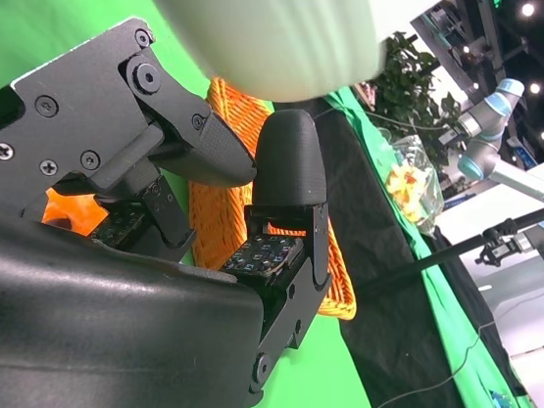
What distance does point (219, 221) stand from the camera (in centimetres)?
34.7

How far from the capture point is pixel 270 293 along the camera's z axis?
0.317 ft

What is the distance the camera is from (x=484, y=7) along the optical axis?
5025 millimetres

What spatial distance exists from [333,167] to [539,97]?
5.458 m

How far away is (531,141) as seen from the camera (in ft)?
16.940

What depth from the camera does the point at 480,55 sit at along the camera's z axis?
16.958 feet

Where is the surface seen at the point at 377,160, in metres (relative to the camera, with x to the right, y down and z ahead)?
(0.303, -0.123, 1.093)

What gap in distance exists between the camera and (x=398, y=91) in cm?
467.1

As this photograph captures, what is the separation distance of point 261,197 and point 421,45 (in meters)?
5.639

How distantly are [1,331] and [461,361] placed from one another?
885 millimetres

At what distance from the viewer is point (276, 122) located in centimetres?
11.7

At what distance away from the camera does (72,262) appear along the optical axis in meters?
0.051

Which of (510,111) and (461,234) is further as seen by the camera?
(461,234)

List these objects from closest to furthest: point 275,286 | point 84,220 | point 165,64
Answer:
point 275,286 → point 84,220 → point 165,64

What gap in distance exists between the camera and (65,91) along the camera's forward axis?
64 mm

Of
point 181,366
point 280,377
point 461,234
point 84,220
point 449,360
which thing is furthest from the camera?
point 461,234

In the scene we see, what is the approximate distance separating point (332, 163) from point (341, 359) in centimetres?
67.8

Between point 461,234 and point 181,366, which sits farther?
point 461,234

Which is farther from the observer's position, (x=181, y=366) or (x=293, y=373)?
(x=293, y=373)

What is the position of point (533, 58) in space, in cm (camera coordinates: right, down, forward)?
(349.9, -195.4, 506.9)

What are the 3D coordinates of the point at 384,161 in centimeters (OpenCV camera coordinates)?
(32.5, -12.1, 109.9)

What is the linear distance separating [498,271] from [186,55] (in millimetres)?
1393
